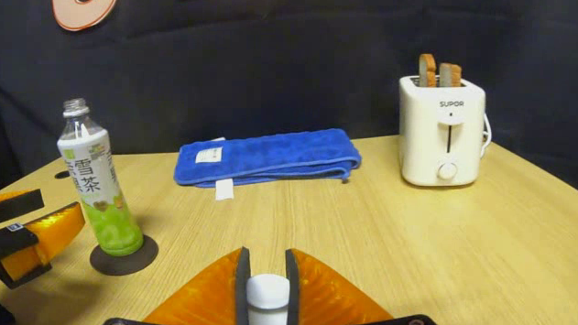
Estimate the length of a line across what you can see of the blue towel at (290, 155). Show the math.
Real size ~ 38.3 cm
Edges: (177, 162), (357, 152)
Size in the image = sqrt((357 - 177)**2 + (162 - 152)**2) = 180 px
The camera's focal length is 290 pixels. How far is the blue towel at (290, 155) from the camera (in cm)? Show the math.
Distance from the camera = focal length * real size / size in the image = 290 * 38.3 / 180 = 61.7 cm
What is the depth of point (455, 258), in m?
0.237
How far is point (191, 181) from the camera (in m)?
0.548
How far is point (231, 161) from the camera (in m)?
0.598
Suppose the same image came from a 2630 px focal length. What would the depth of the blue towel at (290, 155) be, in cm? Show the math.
Distance from the camera = focal length * real size / size in the image = 2630 * 38.3 / 180 = 559.6 cm
